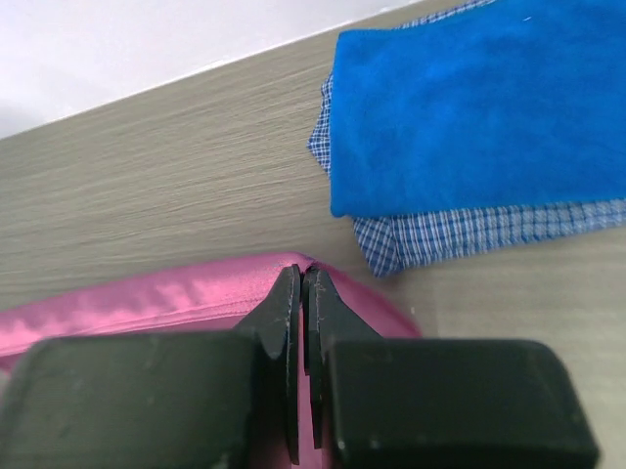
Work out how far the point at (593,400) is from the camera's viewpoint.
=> 22.2 cm
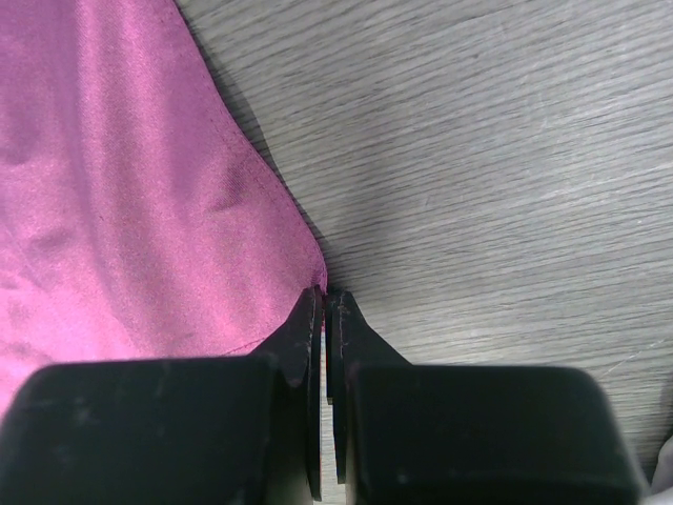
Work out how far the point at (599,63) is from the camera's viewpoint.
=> 10.4 cm
